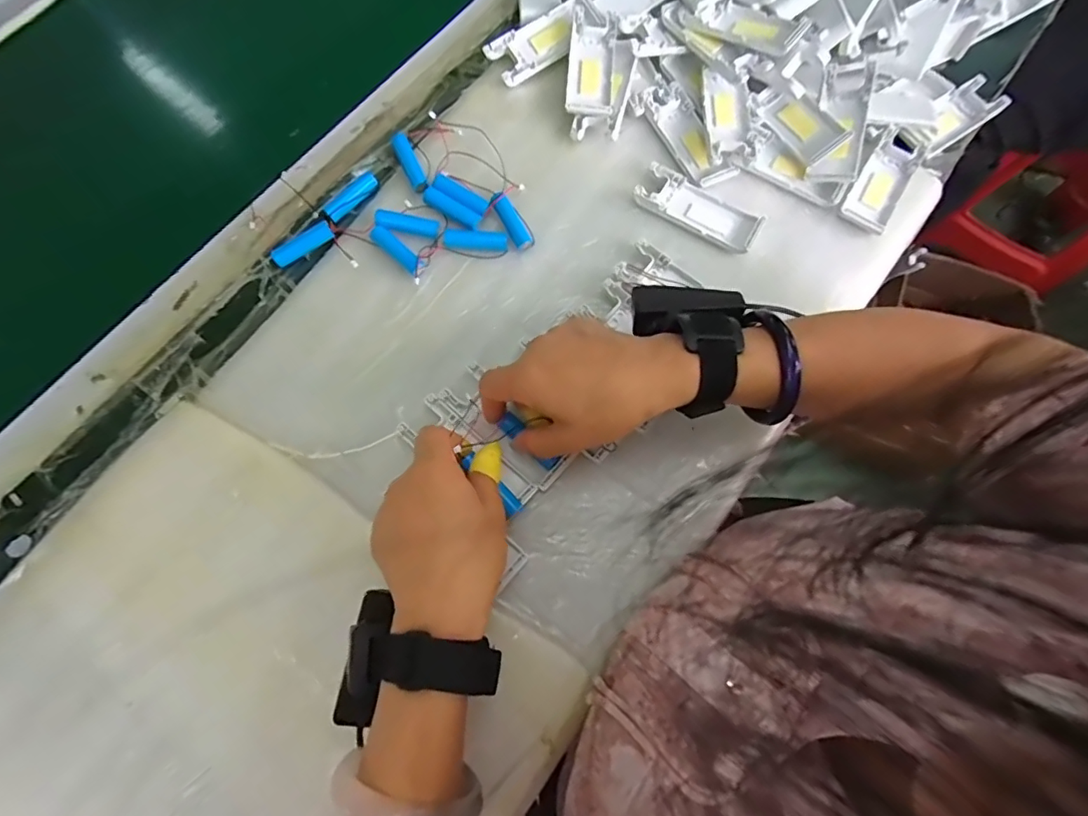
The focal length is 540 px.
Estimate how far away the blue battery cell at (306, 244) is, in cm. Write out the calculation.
Endpoints: (274, 262), (330, 227)
Actual size ≈ 5.2 cm
Size in the image = √((330 − 274)² + (262 − 227)²) = 66 px
Distance = focal length × actual size / size in the image = 540 × 5.2 / 66 = 42.5 cm
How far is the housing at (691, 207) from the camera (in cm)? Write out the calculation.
Endpoints: (637, 185), (751, 244)
Actual size ≈ 10.4 cm
Size in the image = √((751 − 637)² + (244 − 185)²) = 128 px
Distance = focal length × actual size / size in the image = 540 × 10.4 / 128 = 43.9 cm
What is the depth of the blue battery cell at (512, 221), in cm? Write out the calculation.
Endpoints: (497, 193), (528, 247)
Actual size ≈ 5.1 cm
Size in the image = √((528 − 497)² + (247 − 193)²) = 62 px
Distance = focal length × actual size / size in the image = 540 × 5.1 / 62 = 44.4 cm
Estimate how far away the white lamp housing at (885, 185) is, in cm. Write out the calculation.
Endpoints: (899, 137), (851, 222)
Actual size ≈ 8.3 cm
Size in the image = √((899 − 851)² + (222 − 137)²) = 98 px
Distance = focal length × actual size / size in the image = 540 × 8.3 / 98 = 45.7 cm
